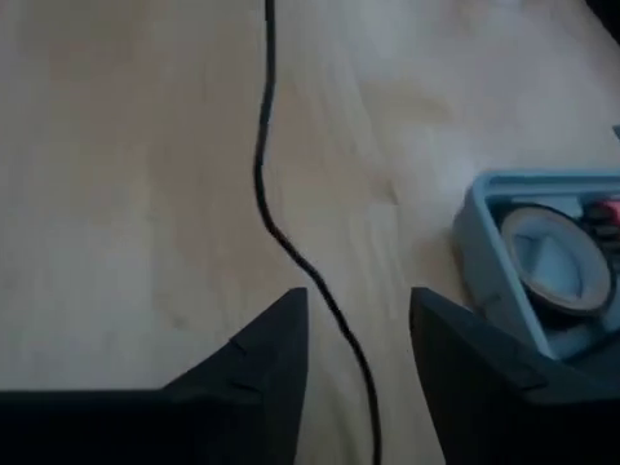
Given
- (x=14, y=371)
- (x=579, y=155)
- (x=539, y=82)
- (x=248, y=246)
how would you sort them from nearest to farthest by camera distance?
(x=14, y=371), (x=248, y=246), (x=579, y=155), (x=539, y=82)

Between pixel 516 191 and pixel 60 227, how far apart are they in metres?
0.146

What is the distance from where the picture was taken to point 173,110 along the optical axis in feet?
0.505

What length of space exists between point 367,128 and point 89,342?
12.6 centimetres

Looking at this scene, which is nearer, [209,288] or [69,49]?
[209,288]

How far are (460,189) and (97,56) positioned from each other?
0.149 m

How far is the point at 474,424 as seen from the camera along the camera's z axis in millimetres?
73

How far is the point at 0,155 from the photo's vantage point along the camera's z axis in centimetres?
12.8

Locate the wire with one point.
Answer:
(261, 200)

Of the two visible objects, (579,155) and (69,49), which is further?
(579,155)

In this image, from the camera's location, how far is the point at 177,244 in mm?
128

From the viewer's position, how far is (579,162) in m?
0.200

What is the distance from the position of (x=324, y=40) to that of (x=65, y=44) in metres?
0.108

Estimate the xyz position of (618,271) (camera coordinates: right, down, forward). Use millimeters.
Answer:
(111, 14, 147)

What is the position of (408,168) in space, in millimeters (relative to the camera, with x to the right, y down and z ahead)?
(40, -26, 169)

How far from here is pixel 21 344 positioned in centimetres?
10.5

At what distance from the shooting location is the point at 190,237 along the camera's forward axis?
0.130 metres

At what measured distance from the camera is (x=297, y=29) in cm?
19.7

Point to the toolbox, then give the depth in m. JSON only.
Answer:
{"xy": [602, 284], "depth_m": 0.135}
